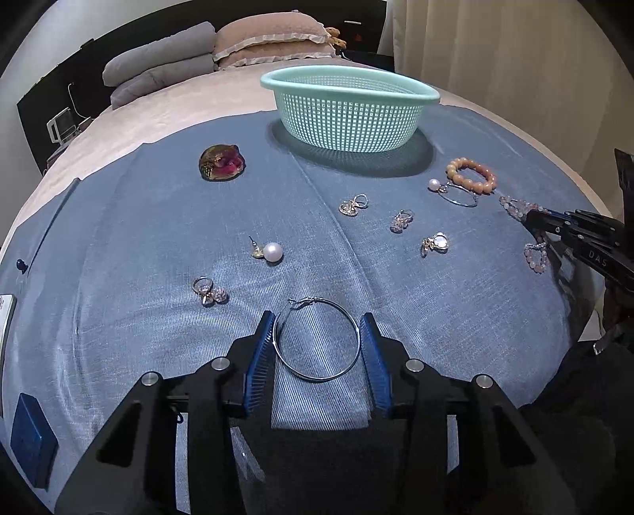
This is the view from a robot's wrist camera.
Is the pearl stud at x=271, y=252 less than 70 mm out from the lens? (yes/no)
no

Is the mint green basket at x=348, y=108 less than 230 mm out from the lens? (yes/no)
yes

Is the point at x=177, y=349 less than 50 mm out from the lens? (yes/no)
no

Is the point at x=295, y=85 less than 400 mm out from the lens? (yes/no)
yes

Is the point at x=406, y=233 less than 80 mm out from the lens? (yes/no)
no

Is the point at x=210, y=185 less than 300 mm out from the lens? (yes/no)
yes

